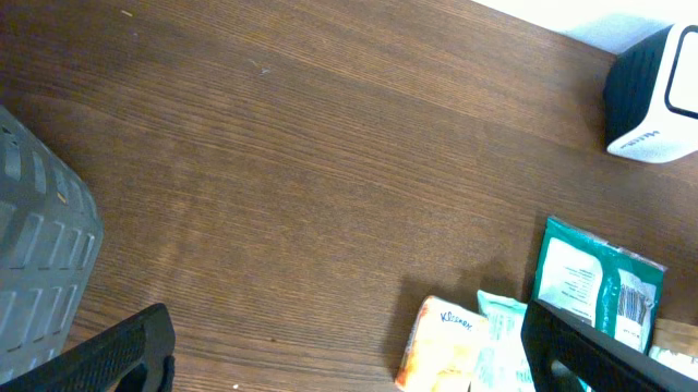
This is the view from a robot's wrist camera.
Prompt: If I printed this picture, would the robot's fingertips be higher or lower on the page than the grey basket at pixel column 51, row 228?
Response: Lower

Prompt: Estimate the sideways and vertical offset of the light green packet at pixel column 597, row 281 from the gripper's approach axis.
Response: Right by 24.1 centimetres and down by 15.2 centimetres

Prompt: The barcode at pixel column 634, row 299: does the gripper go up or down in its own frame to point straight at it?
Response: Down

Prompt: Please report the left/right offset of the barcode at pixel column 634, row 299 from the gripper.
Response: Right by 27.8 centimetres

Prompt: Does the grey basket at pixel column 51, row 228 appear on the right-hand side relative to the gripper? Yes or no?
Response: No

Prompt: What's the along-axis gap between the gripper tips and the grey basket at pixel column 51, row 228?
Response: 8.7 centimetres

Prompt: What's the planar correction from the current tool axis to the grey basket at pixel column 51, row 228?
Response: Left by 15.6 centimetres and down by 2.4 centimetres

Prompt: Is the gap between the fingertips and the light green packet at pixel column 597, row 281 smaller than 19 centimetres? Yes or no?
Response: No

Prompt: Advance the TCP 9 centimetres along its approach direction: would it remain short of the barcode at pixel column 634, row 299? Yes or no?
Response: Yes

